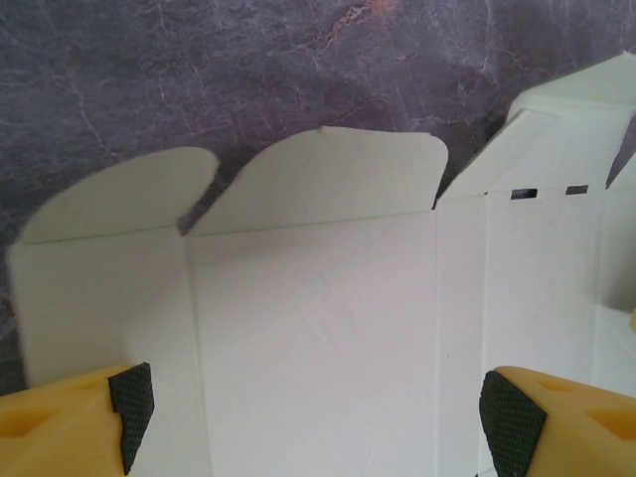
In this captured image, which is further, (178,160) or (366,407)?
(366,407)

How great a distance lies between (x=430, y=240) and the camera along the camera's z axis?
0.541 feet

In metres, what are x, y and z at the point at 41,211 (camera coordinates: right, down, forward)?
(-0.064, -0.007, 0.091)

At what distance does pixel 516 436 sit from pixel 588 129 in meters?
0.193

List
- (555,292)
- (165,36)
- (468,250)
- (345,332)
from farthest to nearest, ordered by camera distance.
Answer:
1. (555,292)
2. (468,250)
3. (345,332)
4. (165,36)

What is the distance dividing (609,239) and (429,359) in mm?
168

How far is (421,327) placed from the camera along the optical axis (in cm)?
16.8

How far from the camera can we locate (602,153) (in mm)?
223

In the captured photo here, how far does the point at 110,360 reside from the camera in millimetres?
103

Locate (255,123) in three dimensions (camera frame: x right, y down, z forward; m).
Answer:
(-0.017, -0.035, 0.118)

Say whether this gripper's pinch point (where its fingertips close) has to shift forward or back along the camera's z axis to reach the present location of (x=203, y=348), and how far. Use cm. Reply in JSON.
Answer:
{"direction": "forward", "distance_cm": 2.3}

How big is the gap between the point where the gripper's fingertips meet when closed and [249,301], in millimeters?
39

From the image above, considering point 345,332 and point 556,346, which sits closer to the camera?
point 345,332

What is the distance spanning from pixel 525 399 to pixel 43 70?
0.126 metres

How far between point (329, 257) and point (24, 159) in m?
0.091

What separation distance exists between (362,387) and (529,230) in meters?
0.122

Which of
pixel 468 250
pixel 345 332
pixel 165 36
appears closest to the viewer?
pixel 165 36

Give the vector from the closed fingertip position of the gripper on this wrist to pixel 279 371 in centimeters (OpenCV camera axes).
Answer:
(-1.3, 1.0, 3.9)

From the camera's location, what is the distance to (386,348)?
158mm

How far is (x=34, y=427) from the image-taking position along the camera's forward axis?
2.64 inches

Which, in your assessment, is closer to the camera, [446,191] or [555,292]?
[446,191]

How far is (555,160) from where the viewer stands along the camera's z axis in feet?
0.655

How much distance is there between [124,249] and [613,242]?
28.9cm

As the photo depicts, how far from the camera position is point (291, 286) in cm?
13.1

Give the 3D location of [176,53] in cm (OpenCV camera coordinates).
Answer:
(-3.7, -5.0, 10.4)

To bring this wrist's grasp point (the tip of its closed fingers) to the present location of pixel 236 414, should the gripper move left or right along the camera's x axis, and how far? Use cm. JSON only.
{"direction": "left", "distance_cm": 2.6}

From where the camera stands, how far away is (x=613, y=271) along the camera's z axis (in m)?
0.258
